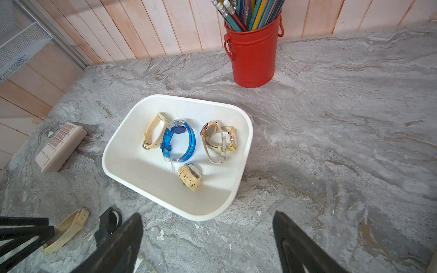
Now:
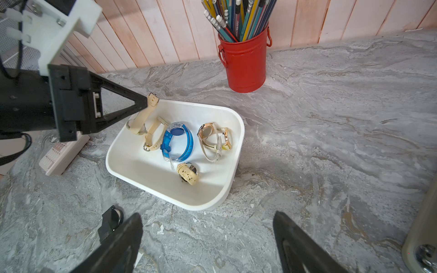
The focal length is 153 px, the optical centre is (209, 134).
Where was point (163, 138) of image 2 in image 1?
[163, 136]
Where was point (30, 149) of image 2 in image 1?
[27, 143]
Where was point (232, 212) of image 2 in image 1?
[237, 219]
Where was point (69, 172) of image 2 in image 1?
[65, 169]
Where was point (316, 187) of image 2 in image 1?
[329, 195]
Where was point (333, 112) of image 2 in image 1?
[349, 111]
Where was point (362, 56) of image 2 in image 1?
[383, 48]
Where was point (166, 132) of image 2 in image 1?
[167, 129]
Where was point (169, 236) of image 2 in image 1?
[170, 243]
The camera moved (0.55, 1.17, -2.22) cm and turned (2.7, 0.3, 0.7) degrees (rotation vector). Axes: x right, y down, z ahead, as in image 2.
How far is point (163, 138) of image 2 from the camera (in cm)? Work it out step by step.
In image 1: (163, 136)
Lens distortion: small
Without the rotation = (163, 136) rotated by (-2.7, -0.3, -0.7) degrees = (162, 144)
Disparity in y = 144 − 138 = 6 px, too small to triangulate
Depth by eye ≈ 32.9 cm
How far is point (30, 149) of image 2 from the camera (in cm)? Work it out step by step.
In image 1: (27, 143)
Lens distortion: small
Without the rotation = (27, 143) rotated by (-2.7, -0.3, -0.7) degrees = (24, 153)
Disparity in x = 24 − 30 = -6 px, too small to triangulate
Depth by eye ≈ 51.8 cm
